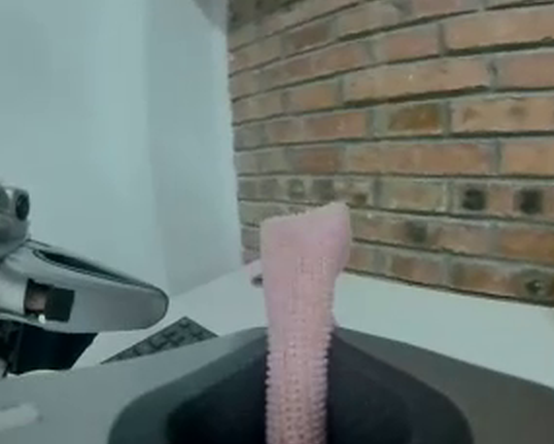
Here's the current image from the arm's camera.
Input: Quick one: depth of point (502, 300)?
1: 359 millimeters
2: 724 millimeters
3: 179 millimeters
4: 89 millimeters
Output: 1
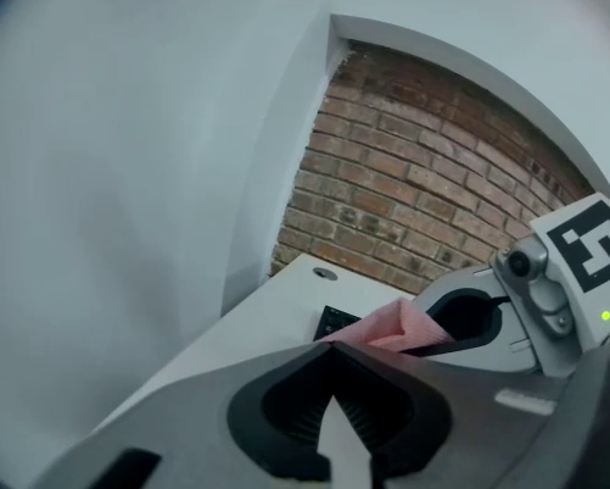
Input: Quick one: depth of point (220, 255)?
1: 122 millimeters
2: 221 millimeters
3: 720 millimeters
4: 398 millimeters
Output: 4
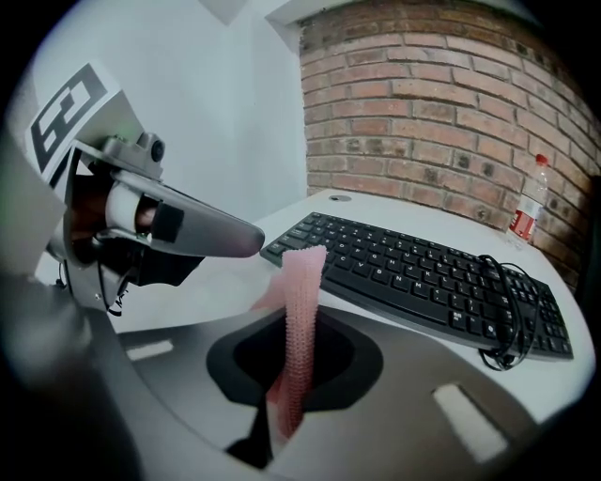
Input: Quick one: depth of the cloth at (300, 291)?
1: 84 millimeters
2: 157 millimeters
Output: 1
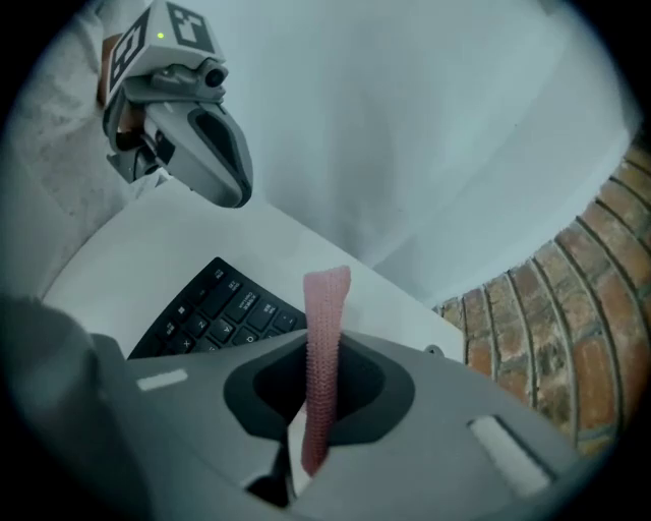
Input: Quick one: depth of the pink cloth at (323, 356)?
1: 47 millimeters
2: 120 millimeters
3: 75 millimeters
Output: 3
